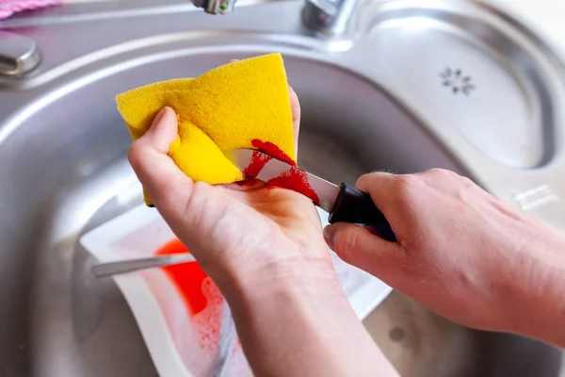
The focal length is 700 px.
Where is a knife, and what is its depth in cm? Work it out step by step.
Location: (315, 190)
Opposite edges: (233, 151), (395, 236)
Span in the image = sqrt((395 - 233)^2 + (236 - 151)^2) = 183 px
Physical span ≈ 11.0 cm
Distance = focal length * physical span / span in the image = 700 * 11.0 / 183 = 42.1 cm
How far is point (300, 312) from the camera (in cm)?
35.7
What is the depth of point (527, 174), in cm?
52.0
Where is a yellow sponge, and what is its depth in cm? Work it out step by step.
Location: (219, 116)
Opposite edges: (127, 125), (289, 106)
Span in the image = sqrt((289 - 127)^2 + (125 - 106)^2) = 163 px
Physical span ≈ 9.5 cm
Distance = focal length * physical span / span in the image = 700 * 9.5 / 163 = 40.8 cm
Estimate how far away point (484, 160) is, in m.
0.521
